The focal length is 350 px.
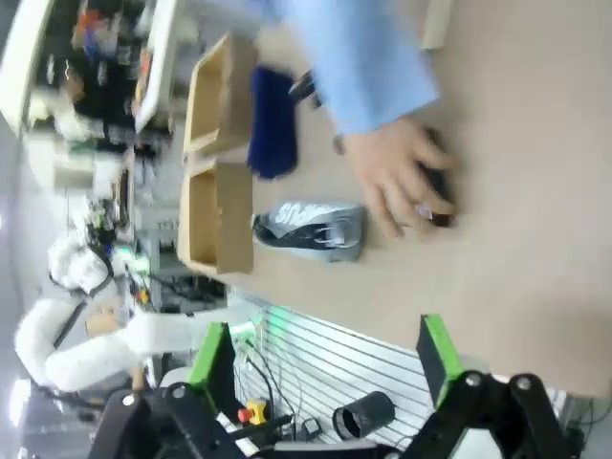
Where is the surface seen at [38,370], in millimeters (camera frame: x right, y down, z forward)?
(-717, 362, 676)

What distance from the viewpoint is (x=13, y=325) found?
3.726m

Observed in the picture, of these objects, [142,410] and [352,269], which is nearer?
[142,410]

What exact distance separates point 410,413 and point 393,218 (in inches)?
16.66

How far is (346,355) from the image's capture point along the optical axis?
72.5 cm

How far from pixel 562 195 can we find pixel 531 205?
1.46 inches

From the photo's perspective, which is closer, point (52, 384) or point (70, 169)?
point (52, 384)

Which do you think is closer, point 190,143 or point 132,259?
point 190,143

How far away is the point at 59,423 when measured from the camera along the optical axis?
2925 mm

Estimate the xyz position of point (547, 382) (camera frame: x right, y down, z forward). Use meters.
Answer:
(0.255, 0.156, 0.279)

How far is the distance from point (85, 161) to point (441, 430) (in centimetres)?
603.2

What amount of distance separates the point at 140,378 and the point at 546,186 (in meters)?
2.999

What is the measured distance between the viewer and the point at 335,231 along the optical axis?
44.7 cm

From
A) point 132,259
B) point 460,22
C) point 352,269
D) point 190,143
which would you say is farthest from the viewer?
point 132,259

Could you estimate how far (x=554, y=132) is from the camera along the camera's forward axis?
0.276 meters

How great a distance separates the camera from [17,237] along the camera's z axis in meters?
4.107

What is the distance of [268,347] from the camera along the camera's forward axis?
38.66 inches

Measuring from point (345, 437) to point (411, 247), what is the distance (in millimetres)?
426

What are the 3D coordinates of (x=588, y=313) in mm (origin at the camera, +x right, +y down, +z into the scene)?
(274, 76, 250)

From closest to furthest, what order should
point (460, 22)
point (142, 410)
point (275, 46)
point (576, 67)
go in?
point (142, 410), point (576, 67), point (460, 22), point (275, 46)

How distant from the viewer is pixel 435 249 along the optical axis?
399mm

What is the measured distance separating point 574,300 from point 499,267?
9.3cm

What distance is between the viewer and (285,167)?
612 millimetres
